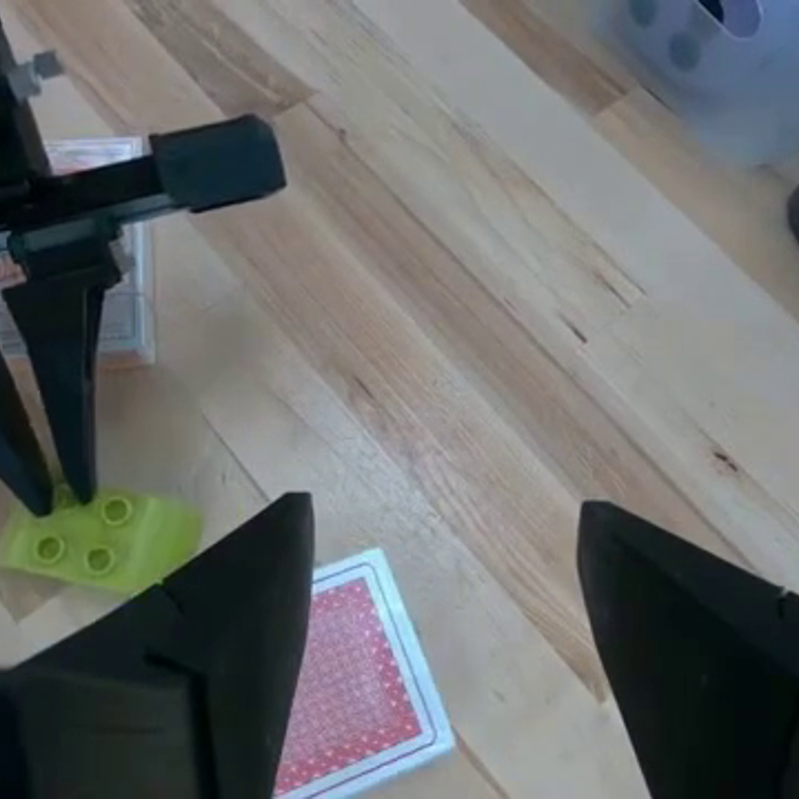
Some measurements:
Quick sanity check: is the card at (371, 731) closer than 3 inches to the end effector tips? Answer yes or no.
No.
